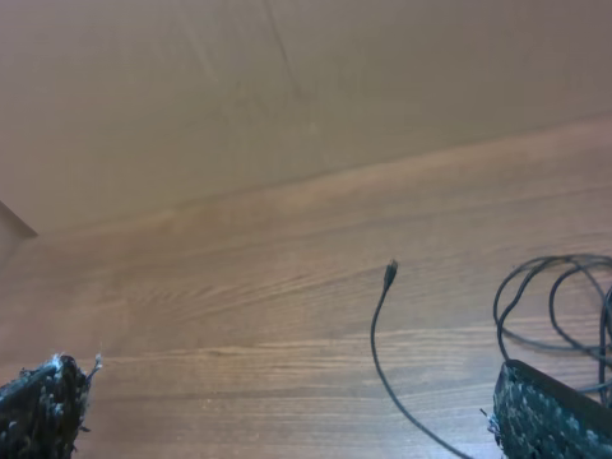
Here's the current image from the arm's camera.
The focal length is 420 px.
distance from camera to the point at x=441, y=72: 67.9 cm
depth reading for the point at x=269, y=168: 86.2 cm
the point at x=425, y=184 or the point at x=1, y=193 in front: The point at x=425, y=184
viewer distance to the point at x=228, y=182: 90.4 cm
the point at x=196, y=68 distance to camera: 71.6 cm
